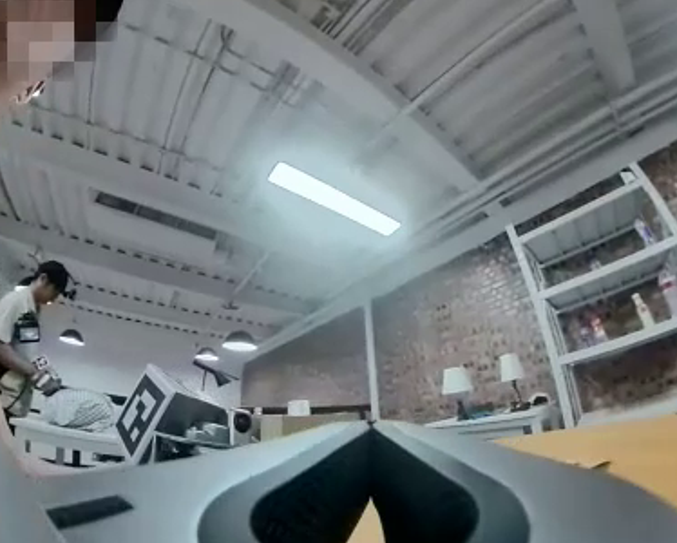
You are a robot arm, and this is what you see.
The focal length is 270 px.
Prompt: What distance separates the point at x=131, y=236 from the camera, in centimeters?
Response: 257.2 cm

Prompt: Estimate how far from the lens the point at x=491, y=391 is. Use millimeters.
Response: 1961 mm

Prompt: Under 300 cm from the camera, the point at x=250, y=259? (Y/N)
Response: N

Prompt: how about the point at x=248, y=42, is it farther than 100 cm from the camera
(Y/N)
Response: Y

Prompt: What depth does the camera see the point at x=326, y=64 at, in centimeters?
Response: 135.3 cm

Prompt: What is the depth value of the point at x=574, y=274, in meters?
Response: 1.682 m

